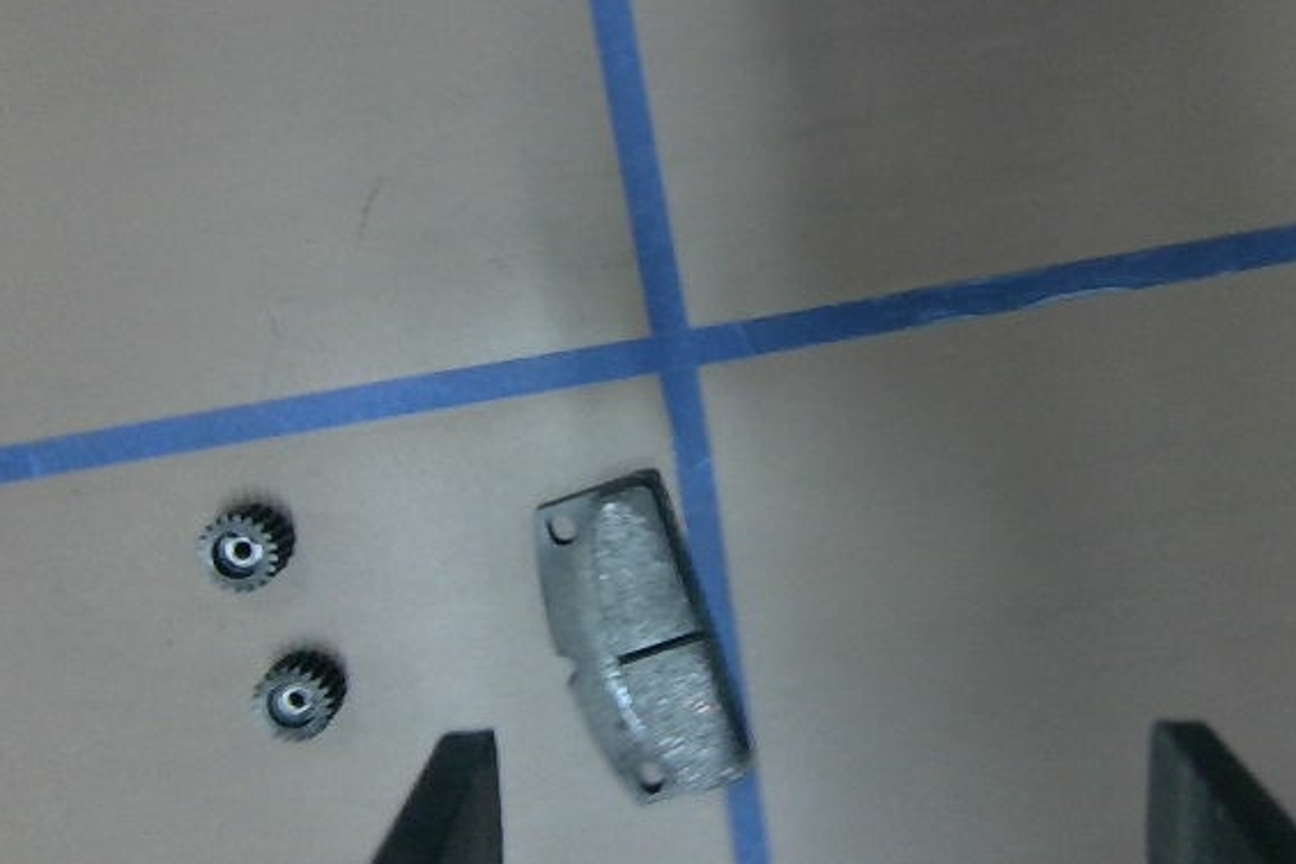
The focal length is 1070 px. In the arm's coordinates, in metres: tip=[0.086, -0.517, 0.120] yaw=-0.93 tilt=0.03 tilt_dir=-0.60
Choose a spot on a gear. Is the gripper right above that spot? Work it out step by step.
Gear: pixel (302, 690)
Going straight down, the gripper lands at: (770, 531)
Error right in the picture ~ -0.125 m
Error up in the picture ~ -0.038 m
Picture right, in the arm's axes = (cos(yaw), sin(yaw)) = (cos(-0.93), sin(-0.93)) = (0.598, -0.802)
Picture up, in the arm's axes = (-sin(yaw), cos(yaw)) = (0.802, 0.598)
Move = error right * picture right + error up * picture up = -0.125 * (0.598, -0.802) + (-0.038) * (0.802, 0.598) = (-0.105, 0.078) m
New position = tip + move = (0.086, -0.517) + (-0.105, 0.078) = (-0.019, -0.439) m
Length of the move = sqrt((-0.105)**2 + 0.078**2) = 0.131 m
Lined up (within 0.02 m)? 0.131 >= 0.02, so no
